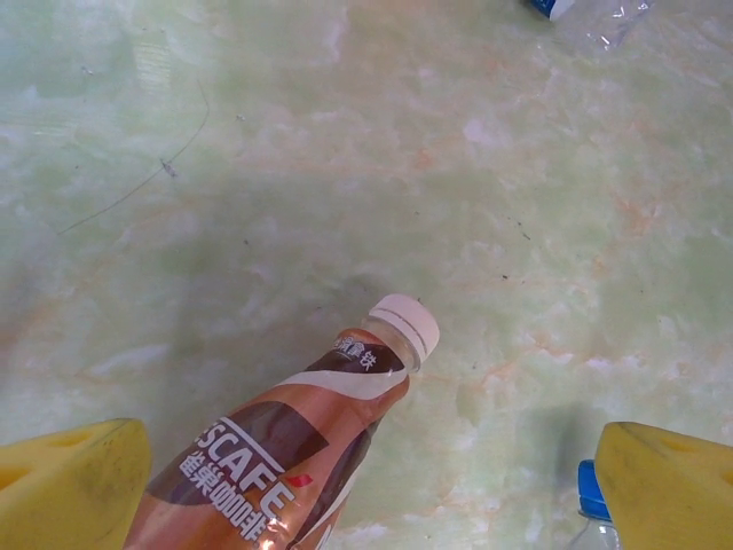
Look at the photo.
Q: Point <548, 180> and the brown coffee bottle at <298, 460>: which of them is farther from the lens?
(A) point <548, 180>
(B) the brown coffee bottle at <298, 460>
A: A
Q: Give me the depth of point <522, 202>.
(A) 166 millimetres
(B) 263 millimetres
(C) 105 millimetres
A: B
Q: Checking: how far is point <267, 497> from my camera right now?
(A) 134 millimetres
(B) 275 millimetres
(C) 192 millimetres
A: A
